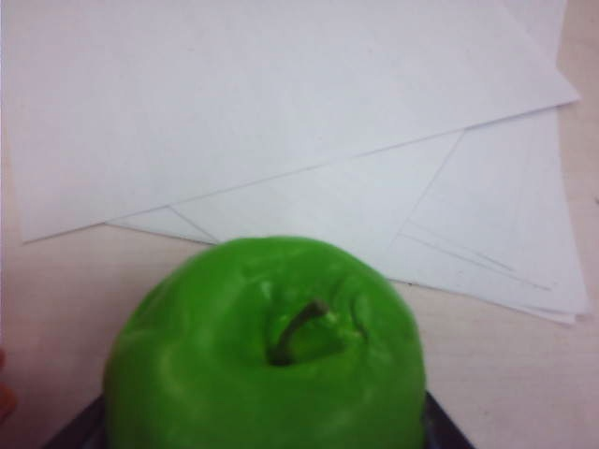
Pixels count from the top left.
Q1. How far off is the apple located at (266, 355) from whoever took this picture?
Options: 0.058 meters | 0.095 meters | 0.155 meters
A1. 0.095 meters

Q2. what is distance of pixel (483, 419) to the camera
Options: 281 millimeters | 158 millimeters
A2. 158 millimeters

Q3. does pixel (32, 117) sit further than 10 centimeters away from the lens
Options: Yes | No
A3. Yes

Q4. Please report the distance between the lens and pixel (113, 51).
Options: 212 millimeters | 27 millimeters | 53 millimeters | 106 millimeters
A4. 212 millimeters

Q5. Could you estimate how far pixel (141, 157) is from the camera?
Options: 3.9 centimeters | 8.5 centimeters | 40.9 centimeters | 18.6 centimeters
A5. 18.6 centimeters

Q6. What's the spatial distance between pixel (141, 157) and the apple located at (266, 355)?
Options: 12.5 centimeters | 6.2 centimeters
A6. 12.5 centimeters

